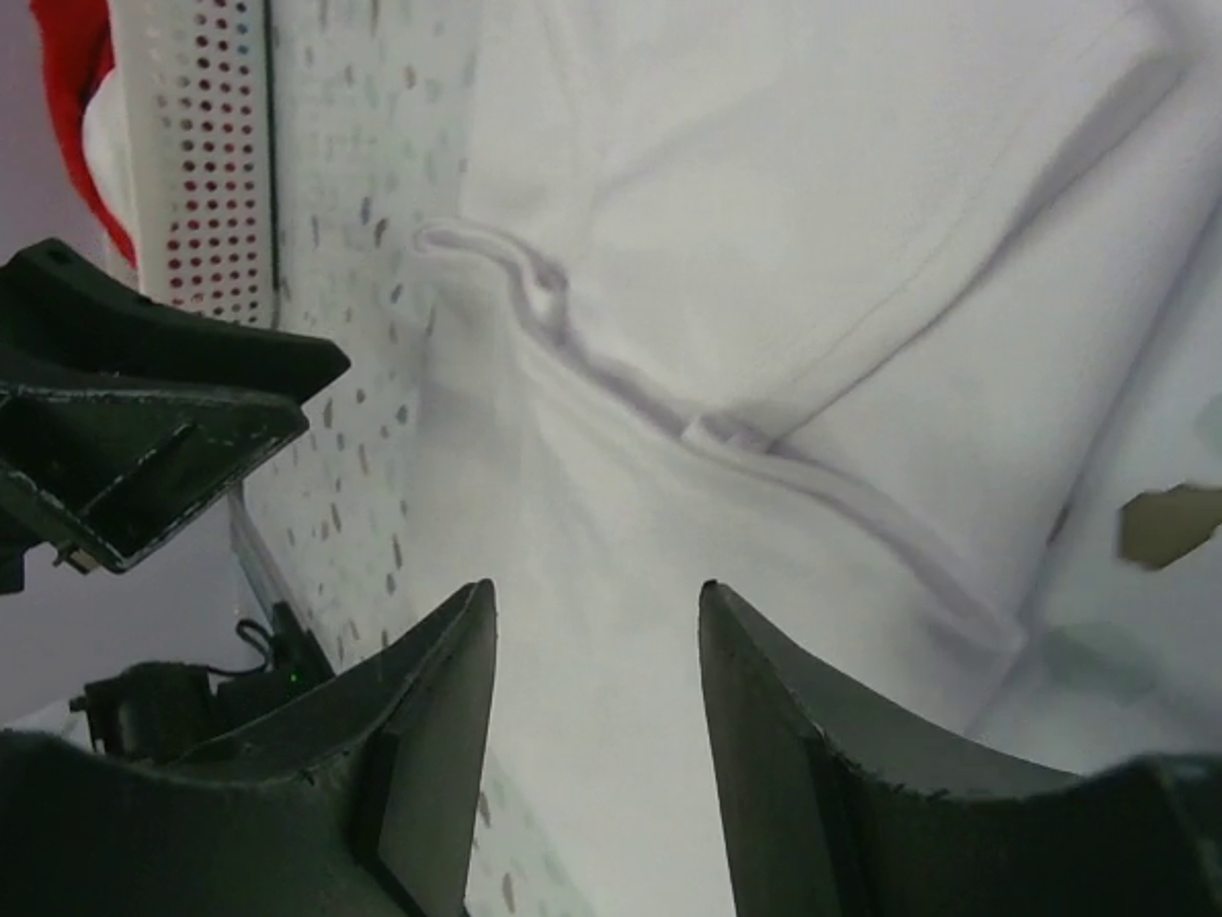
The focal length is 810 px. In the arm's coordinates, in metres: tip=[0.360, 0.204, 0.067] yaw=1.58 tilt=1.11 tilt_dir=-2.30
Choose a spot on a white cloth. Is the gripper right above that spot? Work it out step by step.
White cloth: pixel (825, 286)
Where the gripper would land: (830, 547)
Error right in the picture ≈ -0.005 m
Error up in the picture ≈ 0.058 m
Picture right, in the arm's axes = (cos(yaw), sin(yaw)) = (cos(1.58), sin(1.58)) = (-0.009, 1.000)
Picture up, in the arm's axes = (-sin(yaw), cos(yaw)) = (-1.000, -0.009)
Move = error right * picture right + error up * picture up = -0.005 * (-0.009, 1.000) + 0.058 * (-1.000, -0.009) = (-0.058, -0.006) m
New position = tip + move = (0.360, 0.204) + (-0.058, -0.006) = (0.302, 0.198) m
Length of the move = sqrt((-0.058)^2 + (-0.006)^2) = 0.058 m
Lined up (within 0.02 m)? 0.058 >= 0.02, so no
